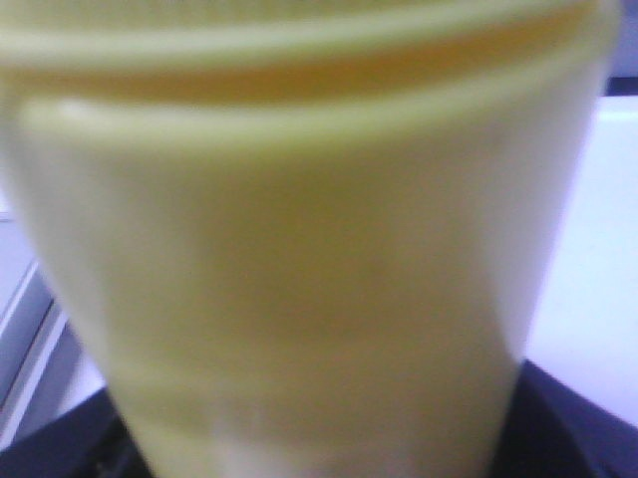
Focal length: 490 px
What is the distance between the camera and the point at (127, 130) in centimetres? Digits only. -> 8
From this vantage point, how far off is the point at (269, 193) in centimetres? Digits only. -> 7
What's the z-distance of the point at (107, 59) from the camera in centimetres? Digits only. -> 9
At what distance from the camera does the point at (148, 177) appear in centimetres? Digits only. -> 7
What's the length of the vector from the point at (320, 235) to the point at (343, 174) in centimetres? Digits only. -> 1
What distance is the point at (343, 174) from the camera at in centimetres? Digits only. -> 7
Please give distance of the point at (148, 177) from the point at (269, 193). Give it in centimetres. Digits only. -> 2
